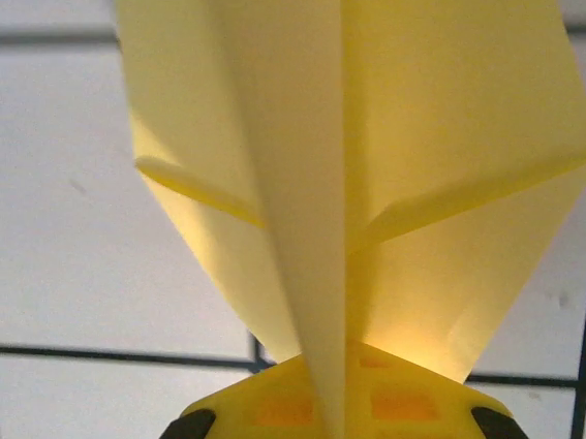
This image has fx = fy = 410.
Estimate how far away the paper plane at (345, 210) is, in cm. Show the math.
True span ≈ 11.4 cm
Opposite edges: (165, 210), (568, 210)
Span in pixels = 568 - 165 = 403 px
Distance from the camera = focal length × true span / span in pixels = 410 × 11.4 / 403 = 11.6 cm
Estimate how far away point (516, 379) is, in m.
0.123
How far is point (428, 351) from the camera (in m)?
0.117
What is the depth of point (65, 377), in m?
0.139
